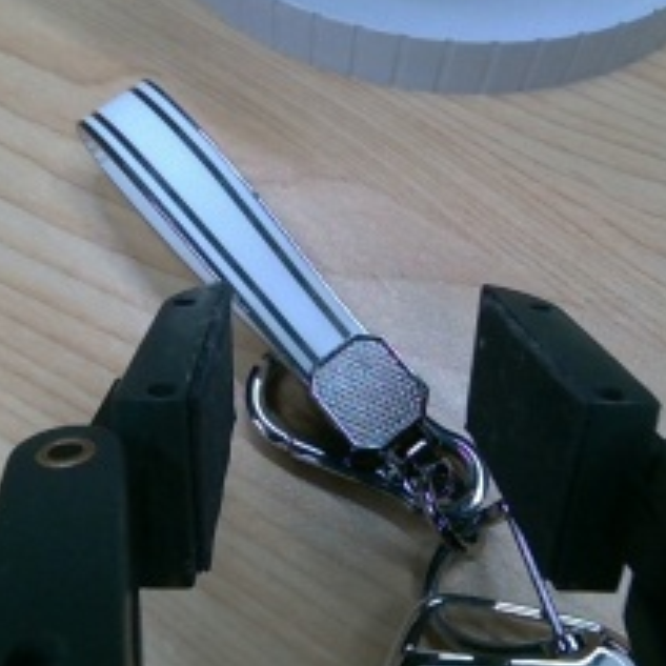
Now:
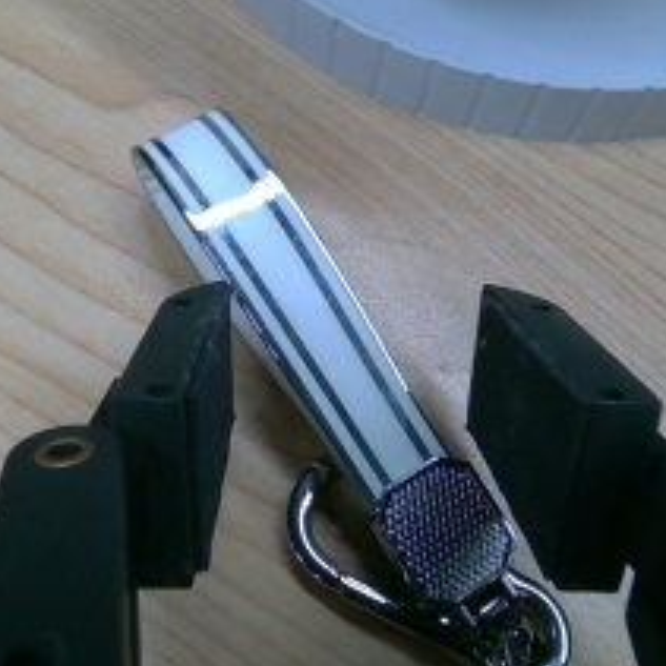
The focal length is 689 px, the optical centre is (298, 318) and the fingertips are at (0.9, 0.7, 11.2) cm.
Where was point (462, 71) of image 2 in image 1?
[382, 33]
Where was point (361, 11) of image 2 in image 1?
out of view
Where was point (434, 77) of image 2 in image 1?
[359, 41]
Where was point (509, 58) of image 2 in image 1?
[418, 21]
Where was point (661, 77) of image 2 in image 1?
[549, 31]
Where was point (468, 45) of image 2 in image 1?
[386, 13]
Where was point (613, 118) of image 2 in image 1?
[515, 70]
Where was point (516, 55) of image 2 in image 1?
[422, 18]
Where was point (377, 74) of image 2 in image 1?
[312, 42]
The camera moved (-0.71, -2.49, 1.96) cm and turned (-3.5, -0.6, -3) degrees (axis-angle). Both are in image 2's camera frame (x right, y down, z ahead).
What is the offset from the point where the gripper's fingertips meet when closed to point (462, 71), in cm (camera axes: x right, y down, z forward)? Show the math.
Match in image 1: (382, 33)
Lens distortion: small
Corrected for the turn = (382, 33) rotated by (3.5, 0.6, 3) degrees = (408, -13)
Shift in y = -13 - 71 = -84 px
Pixels from centre = -13 - 318 = -331 px
Depth = (focal length · move down - pixels from centre · move ahead) / shift = (689 · (-2.49) - (-331) · 1.96) / (-84) = (-1715.61 - (-648.76)) / (-84) = -1066.85 / (-84) = 12.7 cm
Right of the camera = (x - centre x) · depth / focal length = (462 - 298) · 12.7 / 689 = 3.0 cm
Down from the camera = (y - centre y) · depth / focal length = (71 - 318) · 12.7 / 689 = -4.6 cm
Offset = (right, down, depth) - fingertips = (3.0, -4.6, 12.7) - (0.9, 0.7, 11.2) = (2.1, -5.3, 1.5) cm
Is that point where the fingertips would close? no
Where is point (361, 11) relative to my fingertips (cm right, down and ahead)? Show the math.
Match in image 1: out of view, so can't triangulate
Depth by eye ≈ 13.2 cm
Right of the camera = (x - centre x) · depth / focal length = (361 - 298) · 13.2 / 689 = 1.2 cm
Down from the camera = (y - centre y) · depth / focal length = (11 - 318) · 13.2 / 689 = -5.9 cm
Offset = (right, down, depth) - fingertips = (1.2, -5.9, 13.2) - (0.9, 0.7, 11.2) = (0.3, -6.6, 2.0) cm
Is that point where the fingertips would close? no
